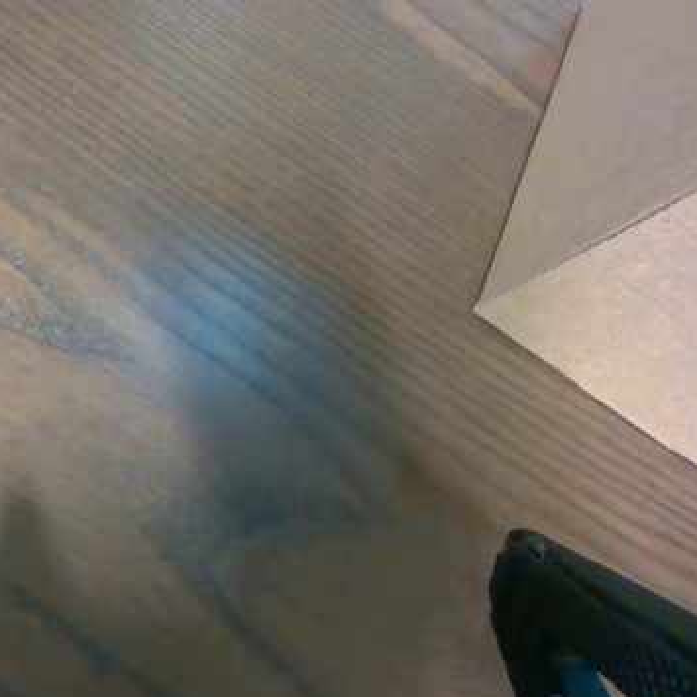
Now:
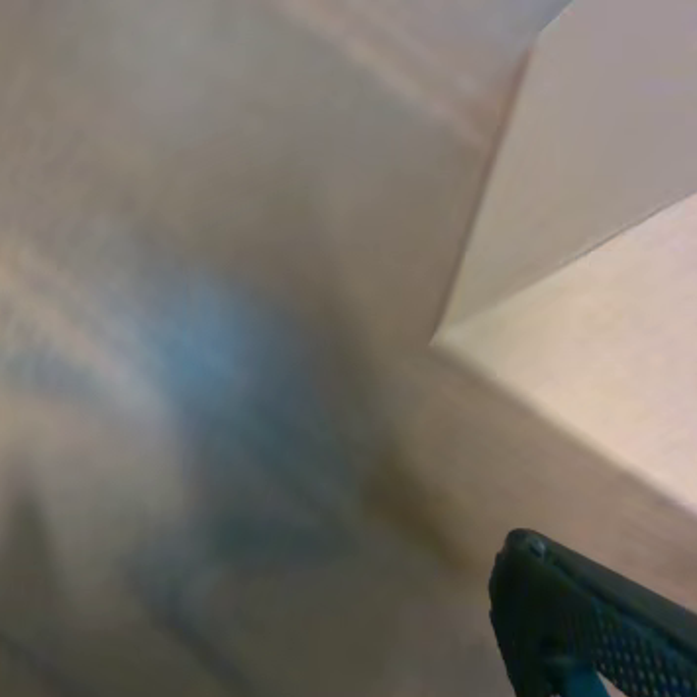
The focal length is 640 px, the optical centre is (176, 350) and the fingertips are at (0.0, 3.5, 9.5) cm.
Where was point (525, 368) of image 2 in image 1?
[571, 340]
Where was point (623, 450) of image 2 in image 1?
[672, 428]
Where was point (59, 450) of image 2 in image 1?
[90, 414]
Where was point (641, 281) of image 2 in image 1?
out of view
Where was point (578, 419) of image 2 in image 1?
[625, 394]
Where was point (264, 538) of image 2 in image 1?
[291, 511]
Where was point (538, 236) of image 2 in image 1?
[593, 200]
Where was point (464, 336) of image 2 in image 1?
[508, 305]
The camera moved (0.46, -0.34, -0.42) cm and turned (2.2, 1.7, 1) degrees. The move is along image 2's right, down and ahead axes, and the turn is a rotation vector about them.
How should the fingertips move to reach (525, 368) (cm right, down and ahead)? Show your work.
In image 1: (571, 340)
Lens distortion: small, but the shift is too small to rely on once the turn is undone
Depth ≈ 20.9 cm
Right of the camera = (x - centre x) · depth / focal length = (525 - 176) · 20.9 / 640 = 11.4 cm
Down from the camera = (y - centre y) · depth / focal length = (368 - 350) · 20.9 / 640 = 0.6 cm
Offset = (right, down, depth) - fingertips = (11.4, 0.6, 20.9) - (0.0, 3.5, 9.5) = (11.4, -2.9, 11.4) cm
Between the fingers? no
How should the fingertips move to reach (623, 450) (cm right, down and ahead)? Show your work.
In image 1: (672, 428)
Lens distortion: small
Without the rotation = (672, 428) rotated by (-2.2, -1.7, -1) degrees = (646, 443)
Shift in x = 646 - 623 = 23 px
Pixels from centre = 646 - 176 = 470 px
Depth = (focal length · move right - pixels from centre · move ahead) / shift = (640 · 0.46 - 470 · (-0.42)) / 23 = (294.4 - (-197.4)) / 23 = 491.8 / 23 = 21.4 cm
Right of the camera ≈ 15.2 cm
Down from the camera ≈ 3.4 cm
Offset = (right, down, depth) - fingertips = (15.2, 3.4, 21.4) - (0.0, 3.5, 9.5) = (15.2, -0.1, 11.9) cm
Between the fingers? no
